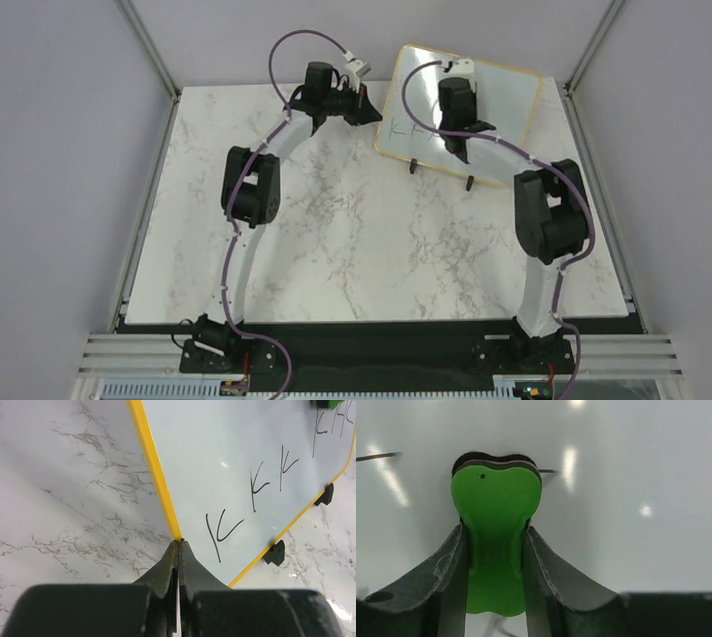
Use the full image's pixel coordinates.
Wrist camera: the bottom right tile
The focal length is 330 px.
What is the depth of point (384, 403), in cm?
13.7
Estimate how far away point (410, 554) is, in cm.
16.2
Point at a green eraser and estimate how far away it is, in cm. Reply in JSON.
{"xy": [494, 500], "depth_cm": 13.7}
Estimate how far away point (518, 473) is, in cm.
13.4
